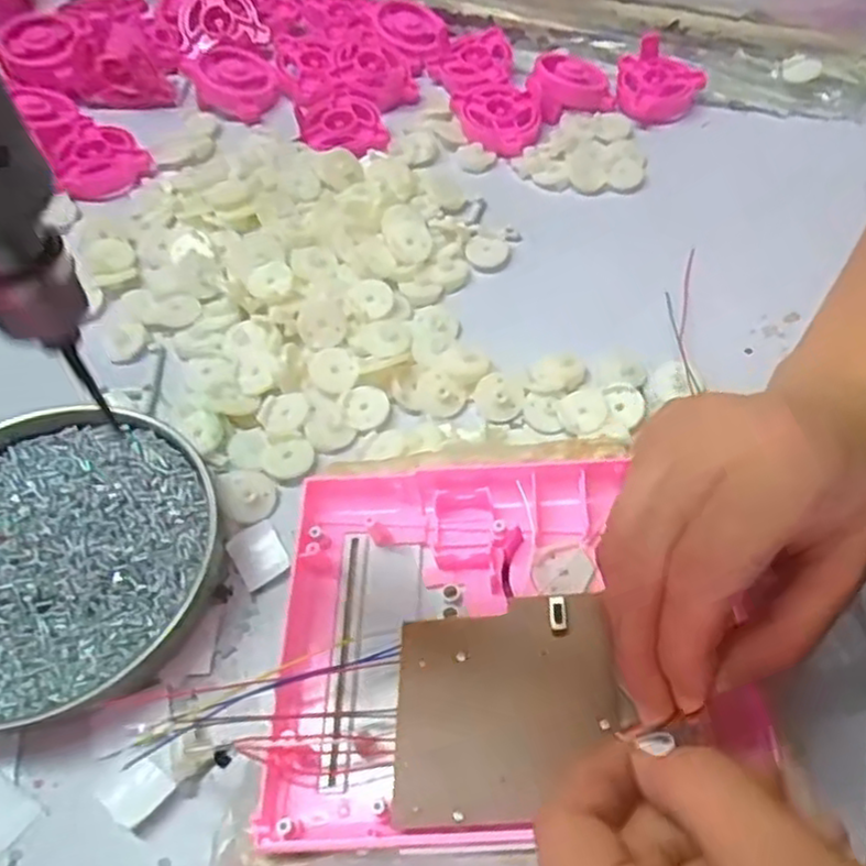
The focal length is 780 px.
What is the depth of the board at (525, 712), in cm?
25.8
